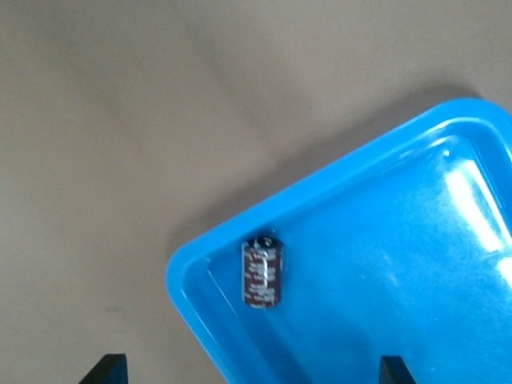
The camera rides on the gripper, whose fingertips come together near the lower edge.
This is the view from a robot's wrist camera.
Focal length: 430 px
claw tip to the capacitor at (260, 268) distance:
141 millimeters
